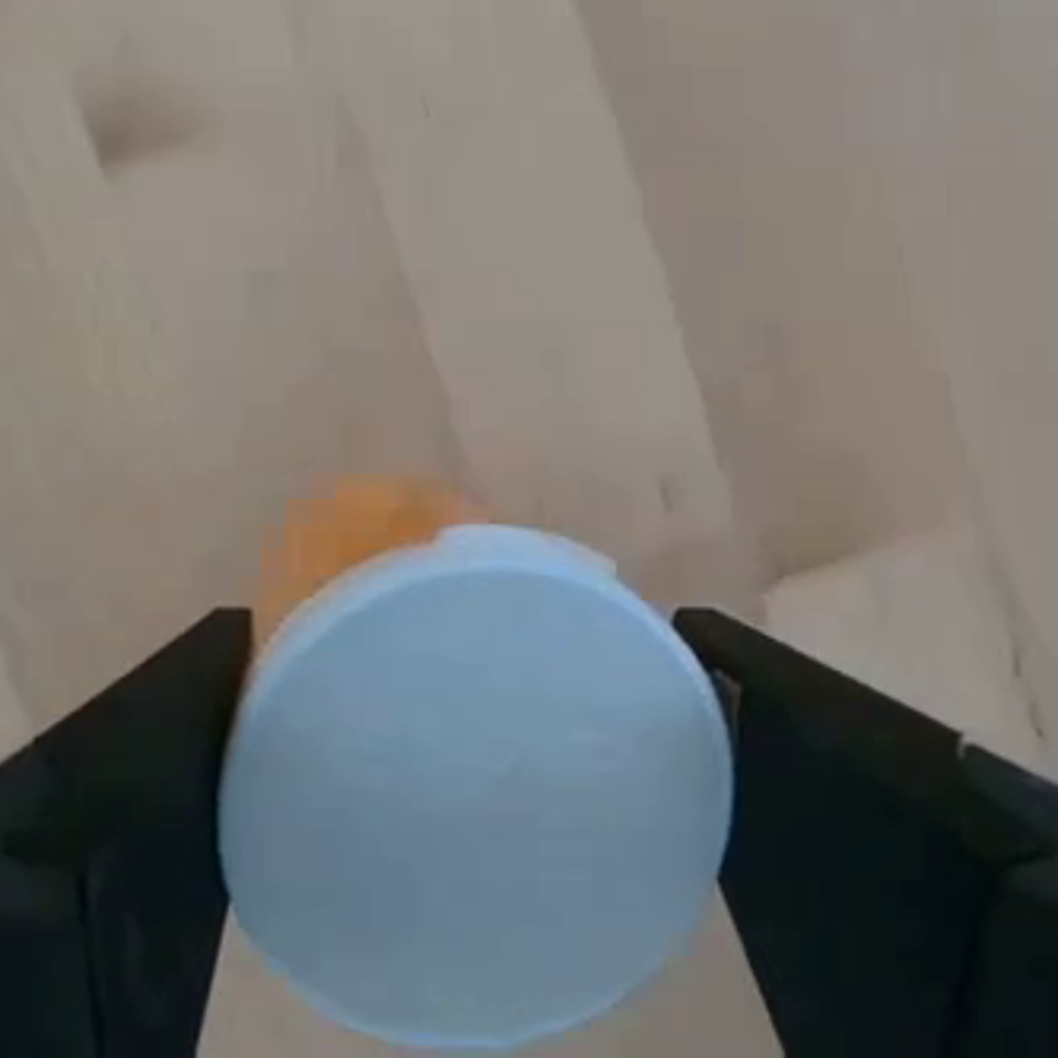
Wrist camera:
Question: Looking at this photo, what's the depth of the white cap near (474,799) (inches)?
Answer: 3.3

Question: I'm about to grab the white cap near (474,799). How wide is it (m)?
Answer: 0.043

